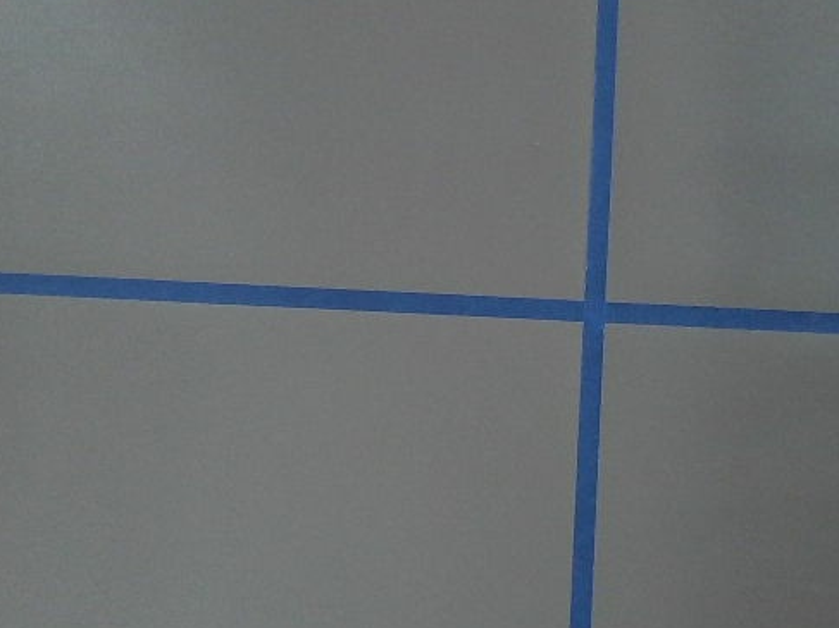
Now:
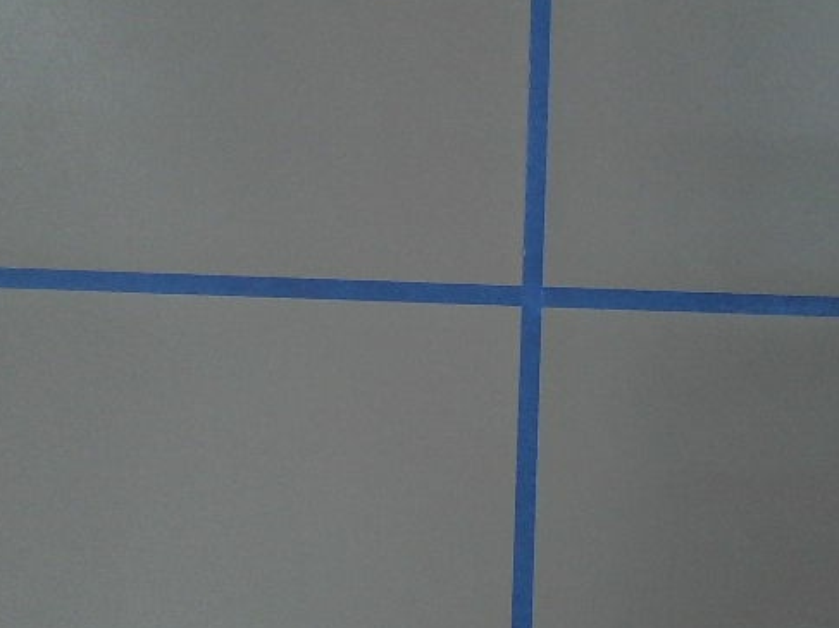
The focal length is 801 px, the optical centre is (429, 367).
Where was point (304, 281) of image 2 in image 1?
[360, 293]
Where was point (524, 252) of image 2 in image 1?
[587, 266]
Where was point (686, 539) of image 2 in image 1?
[751, 564]
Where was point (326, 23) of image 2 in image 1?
[387, 30]
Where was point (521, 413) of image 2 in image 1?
[581, 432]
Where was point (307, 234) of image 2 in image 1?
[364, 245]
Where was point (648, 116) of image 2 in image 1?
[716, 128]
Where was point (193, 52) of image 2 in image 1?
[251, 58]
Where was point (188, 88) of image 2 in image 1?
[245, 94]
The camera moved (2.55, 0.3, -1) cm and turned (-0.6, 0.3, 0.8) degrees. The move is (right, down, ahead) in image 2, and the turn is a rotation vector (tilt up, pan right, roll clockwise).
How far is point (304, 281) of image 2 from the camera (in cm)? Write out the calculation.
Match in image 1: (360, 293)
Lens distortion: small
With the camera's turn undone = (360, 293) rotated by (0.6, -0.3, -0.8) degrees = (355, 285)
Disparity in x = 355 - 304 = 51 px
Pixels from centre = 355 - 429 = -74 px
Depth = (focal length × move right - pixels from centre × move ahead) / disparity = (801 × 2.55 - (-74) × (-1)) / 51 = (2042.55 - 74) / 51 = 1968.55 / 51 = 38.6 cm
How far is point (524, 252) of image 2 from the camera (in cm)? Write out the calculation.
Match in image 1: (587, 266)
Lens distortion: small
With the camera's turn undone = (587, 266) rotated by (0.6, -0.3, -0.8) degrees = (581, 255)
Disparity in x = 581 - 524 = 57 px
Pixels from centre = 581 - 429 = 152 px
Depth = (focal length × move right - pixels from centre × move ahead) / disparity = (801 × 2.55 - 152 × (-1)) / 57 = (2042.55 - (-152)) / 57 = 2194.55 / 57 = 38.5 cm
